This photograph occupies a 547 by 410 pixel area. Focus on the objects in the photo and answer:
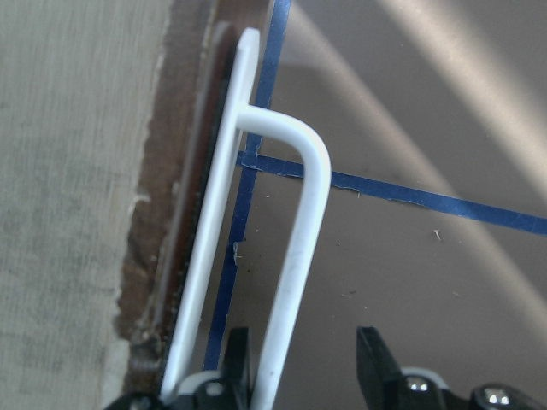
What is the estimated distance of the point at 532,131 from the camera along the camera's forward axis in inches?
9.02

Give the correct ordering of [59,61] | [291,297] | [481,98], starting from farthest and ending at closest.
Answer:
[481,98] > [59,61] > [291,297]

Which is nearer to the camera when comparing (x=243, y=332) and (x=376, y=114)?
(x=243, y=332)

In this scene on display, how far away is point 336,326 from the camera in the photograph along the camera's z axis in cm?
26.0

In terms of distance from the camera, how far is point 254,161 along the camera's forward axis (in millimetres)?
259

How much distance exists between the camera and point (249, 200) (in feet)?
0.859

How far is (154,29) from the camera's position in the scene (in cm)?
14.5

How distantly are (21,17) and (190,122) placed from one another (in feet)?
0.366

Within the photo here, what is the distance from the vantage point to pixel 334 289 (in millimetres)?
258

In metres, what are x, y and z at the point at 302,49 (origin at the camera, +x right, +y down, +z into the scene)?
(0.018, -0.098, 0.246)

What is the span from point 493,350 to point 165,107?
0.251 m

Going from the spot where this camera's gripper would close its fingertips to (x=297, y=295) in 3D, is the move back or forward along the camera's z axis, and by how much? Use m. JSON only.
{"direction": "back", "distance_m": 0.043}

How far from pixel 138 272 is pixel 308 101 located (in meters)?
0.187

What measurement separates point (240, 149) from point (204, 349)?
0.466ft

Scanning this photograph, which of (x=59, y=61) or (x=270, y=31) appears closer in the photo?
(x=59, y=61)

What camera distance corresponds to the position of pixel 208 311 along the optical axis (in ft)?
0.901

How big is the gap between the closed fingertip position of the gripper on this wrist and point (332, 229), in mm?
106

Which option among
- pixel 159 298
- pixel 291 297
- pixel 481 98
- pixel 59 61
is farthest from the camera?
pixel 481 98

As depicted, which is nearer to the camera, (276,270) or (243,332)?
(243,332)

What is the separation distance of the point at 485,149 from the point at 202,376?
0.205 metres

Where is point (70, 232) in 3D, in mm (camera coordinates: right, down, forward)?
(-82, 10, 159)

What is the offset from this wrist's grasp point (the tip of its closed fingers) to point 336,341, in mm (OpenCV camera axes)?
(28, 31, 101)

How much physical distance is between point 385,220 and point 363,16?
0.125 m

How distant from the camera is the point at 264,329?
10.59 inches

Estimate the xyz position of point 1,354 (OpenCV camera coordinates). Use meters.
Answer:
(-0.116, 0.063, 0.168)

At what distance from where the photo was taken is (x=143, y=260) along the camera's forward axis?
88 millimetres

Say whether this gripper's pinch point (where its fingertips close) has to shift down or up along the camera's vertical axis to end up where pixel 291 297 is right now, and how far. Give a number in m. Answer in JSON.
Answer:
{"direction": "up", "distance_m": 0.031}
